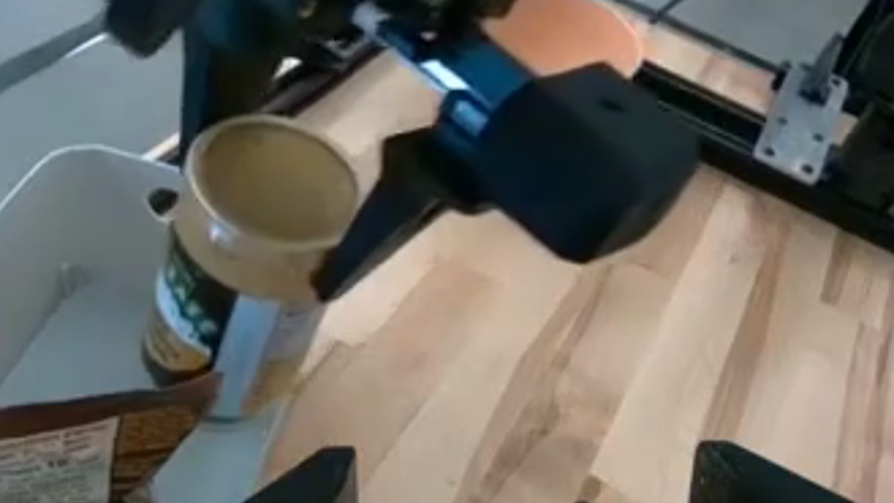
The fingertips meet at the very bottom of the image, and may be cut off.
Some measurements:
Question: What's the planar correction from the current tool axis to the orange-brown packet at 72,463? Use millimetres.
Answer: 131 mm left, 82 mm down

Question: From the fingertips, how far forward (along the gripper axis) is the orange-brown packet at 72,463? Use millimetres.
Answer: 152 mm

